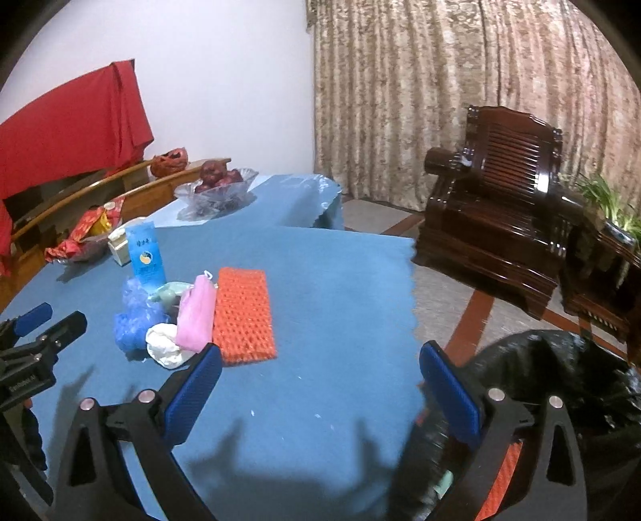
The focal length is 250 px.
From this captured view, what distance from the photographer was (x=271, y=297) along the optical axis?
33.2 centimetres

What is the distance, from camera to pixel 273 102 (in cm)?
180.2

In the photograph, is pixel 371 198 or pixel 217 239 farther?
pixel 371 198

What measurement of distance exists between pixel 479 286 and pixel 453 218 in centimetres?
38.7

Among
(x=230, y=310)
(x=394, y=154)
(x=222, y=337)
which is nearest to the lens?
(x=222, y=337)

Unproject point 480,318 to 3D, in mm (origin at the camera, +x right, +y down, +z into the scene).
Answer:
(708, 198, 916)

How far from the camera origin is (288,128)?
204.7 centimetres

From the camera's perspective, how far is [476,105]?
46.05 inches

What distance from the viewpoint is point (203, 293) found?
0.246 metres

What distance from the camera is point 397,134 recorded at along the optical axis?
1780 millimetres

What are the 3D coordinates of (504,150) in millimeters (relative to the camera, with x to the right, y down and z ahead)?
(1190, -793, 1107)

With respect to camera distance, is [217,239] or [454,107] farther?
[454,107]

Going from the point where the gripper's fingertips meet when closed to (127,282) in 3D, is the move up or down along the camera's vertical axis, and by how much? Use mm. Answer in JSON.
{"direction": "up", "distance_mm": 25}

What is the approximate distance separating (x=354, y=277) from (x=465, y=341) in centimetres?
74.5

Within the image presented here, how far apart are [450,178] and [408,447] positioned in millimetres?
1241

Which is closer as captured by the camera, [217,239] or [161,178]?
[217,239]

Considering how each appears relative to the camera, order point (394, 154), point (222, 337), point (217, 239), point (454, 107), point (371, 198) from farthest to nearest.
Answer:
point (371, 198), point (394, 154), point (454, 107), point (217, 239), point (222, 337)

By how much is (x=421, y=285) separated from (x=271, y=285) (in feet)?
3.176

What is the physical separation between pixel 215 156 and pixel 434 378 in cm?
202.0

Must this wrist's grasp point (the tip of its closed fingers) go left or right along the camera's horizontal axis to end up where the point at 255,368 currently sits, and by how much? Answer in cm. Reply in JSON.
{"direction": "left", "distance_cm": 6.9}

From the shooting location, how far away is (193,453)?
0.501 feet

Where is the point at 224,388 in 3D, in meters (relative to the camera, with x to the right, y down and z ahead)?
(-0.097, 0.116, 0.215)

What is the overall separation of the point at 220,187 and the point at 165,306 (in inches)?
16.62

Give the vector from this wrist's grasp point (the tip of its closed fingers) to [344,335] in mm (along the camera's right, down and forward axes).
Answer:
(26, 34, 144)

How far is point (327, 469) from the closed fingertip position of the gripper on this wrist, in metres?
0.121

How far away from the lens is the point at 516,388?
19.0 centimetres

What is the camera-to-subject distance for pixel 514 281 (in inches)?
35.62
